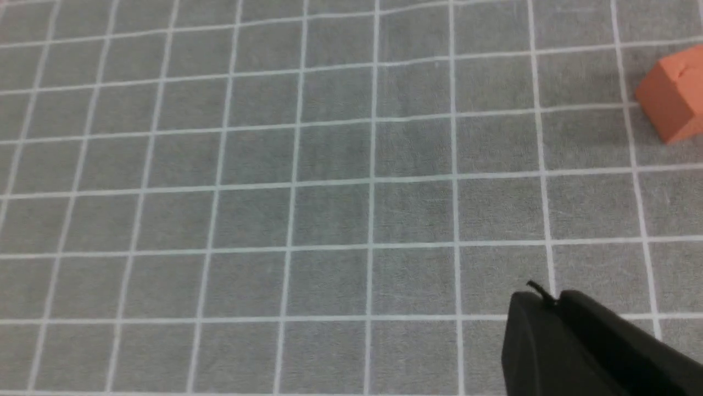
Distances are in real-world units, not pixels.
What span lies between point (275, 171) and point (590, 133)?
0.595 ft

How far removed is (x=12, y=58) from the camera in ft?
1.18

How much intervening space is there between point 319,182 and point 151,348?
131 millimetres

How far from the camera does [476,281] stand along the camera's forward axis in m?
0.26

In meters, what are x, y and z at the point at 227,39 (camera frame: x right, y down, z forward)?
(-0.086, -0.111, 0.337)

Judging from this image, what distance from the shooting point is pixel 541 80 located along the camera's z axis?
11.54 inches

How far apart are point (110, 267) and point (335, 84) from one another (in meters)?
0.17

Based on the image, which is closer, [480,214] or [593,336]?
[593,336]

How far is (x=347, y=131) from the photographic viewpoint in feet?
0.99

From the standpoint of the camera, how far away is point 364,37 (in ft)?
1.05

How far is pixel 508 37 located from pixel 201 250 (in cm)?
22.5

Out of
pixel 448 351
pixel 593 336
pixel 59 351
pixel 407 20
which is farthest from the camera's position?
pixel 407 20

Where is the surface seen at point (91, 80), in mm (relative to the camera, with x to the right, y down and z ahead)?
(-181, -85, 343)

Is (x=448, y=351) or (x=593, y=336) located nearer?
(x=593, y=336)

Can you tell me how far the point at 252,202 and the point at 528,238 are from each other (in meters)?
0.16

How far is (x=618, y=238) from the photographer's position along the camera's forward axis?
0.846 feet

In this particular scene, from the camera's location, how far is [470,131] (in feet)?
0.95

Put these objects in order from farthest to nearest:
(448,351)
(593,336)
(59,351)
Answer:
(59,351) > (448,351) > (593,336)

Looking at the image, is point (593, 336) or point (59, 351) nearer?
point (593, 336)

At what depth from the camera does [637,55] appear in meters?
0.29

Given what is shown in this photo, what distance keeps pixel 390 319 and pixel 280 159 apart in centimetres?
11.6

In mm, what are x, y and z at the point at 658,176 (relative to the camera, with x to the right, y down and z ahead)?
(161, -15, 265)

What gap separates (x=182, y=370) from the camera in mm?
268
